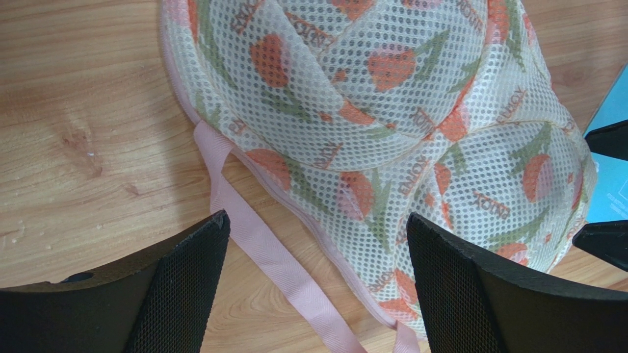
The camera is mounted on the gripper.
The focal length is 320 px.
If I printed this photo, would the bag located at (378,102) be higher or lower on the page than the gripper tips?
higher

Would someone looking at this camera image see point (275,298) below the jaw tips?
yes

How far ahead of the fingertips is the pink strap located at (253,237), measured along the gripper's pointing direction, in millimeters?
16

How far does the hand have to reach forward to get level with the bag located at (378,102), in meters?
0.037

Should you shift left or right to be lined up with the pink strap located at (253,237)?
left

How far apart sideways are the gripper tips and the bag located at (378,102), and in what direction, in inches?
right 1.1

